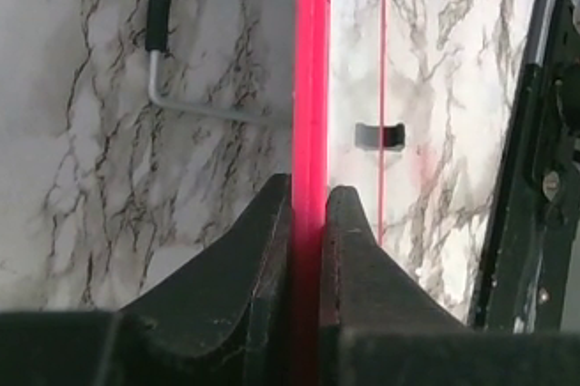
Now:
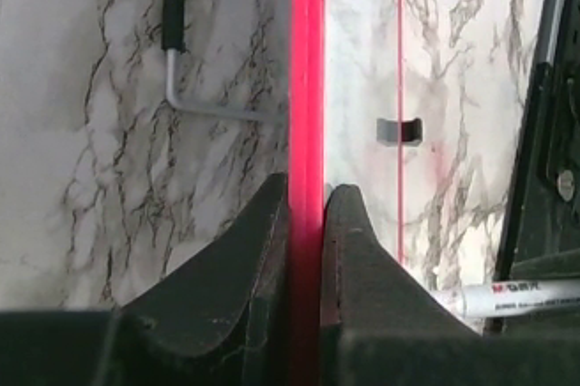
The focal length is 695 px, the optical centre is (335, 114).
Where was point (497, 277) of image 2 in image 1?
[480, 277]
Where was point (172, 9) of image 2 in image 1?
[157, 12]
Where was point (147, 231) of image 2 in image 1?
[128, 235]
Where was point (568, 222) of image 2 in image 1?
[553, 222]
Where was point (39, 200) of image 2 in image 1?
[20, 206]
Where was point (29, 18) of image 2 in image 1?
[11, 24]
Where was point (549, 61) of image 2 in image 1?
[537, 62]
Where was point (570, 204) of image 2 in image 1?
[555, 205]
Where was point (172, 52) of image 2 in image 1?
[156, 54]
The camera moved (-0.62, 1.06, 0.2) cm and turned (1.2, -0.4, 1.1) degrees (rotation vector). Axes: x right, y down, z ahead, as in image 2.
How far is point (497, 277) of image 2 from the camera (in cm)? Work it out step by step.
Same point in image 1: (480, 277)
Lens distortion: small
Corrected for the turn = (480, 277) rotated by (-1.2, 0.4, -1.1) degrees = (489, 290)
Disparity in y = 290 − 277 = 13 px
Pixels from centre = 290 − 114 = 176 px
Depth = (focal length × move down − pixels from centre × move ahead) / disparity = (695 × 1.06 − 176 × 0.2) / 13 = (736.7 − 35.2) / 13 = 701.5 / 13 = 54.0 cm
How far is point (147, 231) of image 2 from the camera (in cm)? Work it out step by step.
Same point in image 1: (128, 235)
Lens distortion: small
Corrected for the turn = (128, 235) rotated by (-1.2, 0.4, -1.1) degrees = (135, 254)
Disparity in y = 254 − 231 = 23 px
Pixels from centre = 254 − 114 = 140 px
Depth = (focal length × move down − pixels from centre × move ahead) / disparity = (695 × 1.06 − 140 × 0.2) / 23 = (736.7 − 28) / 23 = 708.7 / 23 = 30.8 cm
